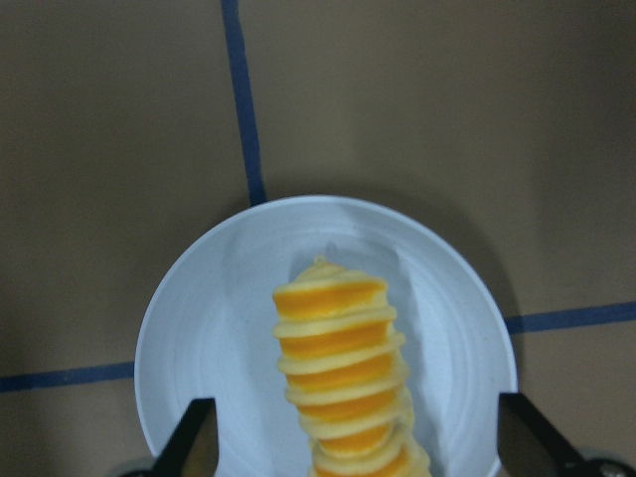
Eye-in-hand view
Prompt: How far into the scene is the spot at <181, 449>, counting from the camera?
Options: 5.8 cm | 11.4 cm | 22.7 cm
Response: 11.4 cm

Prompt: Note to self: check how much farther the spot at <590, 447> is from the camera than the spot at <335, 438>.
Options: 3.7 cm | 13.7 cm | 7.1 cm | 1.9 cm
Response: 3.7 cm

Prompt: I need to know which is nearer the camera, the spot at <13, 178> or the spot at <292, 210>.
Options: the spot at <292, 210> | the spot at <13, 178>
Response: the spot at <292, 210>

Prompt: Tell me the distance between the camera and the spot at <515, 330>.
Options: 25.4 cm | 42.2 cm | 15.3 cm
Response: 25.4 cm

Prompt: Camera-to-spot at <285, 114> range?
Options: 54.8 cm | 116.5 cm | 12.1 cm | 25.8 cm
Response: 25.8 cm

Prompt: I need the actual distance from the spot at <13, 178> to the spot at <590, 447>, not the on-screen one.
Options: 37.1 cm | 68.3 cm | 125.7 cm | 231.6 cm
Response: 37.1 cm

